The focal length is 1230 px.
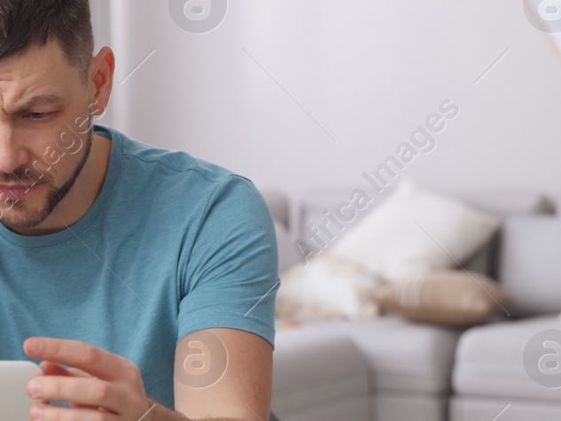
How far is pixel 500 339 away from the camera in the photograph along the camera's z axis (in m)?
3.47

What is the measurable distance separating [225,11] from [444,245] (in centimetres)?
148

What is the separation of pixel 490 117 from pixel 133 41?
152 cm

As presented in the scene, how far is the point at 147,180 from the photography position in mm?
1406

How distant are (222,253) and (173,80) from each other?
3746 millimetres

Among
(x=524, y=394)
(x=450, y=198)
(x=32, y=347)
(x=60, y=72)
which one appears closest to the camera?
(x=32, y=347)

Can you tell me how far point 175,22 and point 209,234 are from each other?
3698 mm

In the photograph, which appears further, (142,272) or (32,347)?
(142,272)

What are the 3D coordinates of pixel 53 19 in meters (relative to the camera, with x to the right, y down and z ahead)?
(-0.24, -0.20, 1.31)

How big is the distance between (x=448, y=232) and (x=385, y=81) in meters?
0.84

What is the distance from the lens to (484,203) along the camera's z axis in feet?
13.7

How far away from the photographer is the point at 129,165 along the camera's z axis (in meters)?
1.41

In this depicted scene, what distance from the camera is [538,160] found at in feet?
14.2

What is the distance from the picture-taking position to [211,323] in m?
1.26

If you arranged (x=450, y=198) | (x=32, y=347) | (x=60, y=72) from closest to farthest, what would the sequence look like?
(x=32, y=347) → (x=60, y=72) → (x=450, y=198)

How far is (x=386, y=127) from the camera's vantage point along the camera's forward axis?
457cm

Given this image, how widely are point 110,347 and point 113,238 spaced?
0.39 feet

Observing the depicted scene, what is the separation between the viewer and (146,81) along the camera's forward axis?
5.05m

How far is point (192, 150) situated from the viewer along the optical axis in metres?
5.02

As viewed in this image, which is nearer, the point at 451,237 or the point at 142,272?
the point at 142,272

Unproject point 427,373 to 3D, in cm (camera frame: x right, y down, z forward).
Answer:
(42, 47, 354)

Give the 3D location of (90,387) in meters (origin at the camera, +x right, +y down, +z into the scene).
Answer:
(-0.13, 0.12, 0.87)
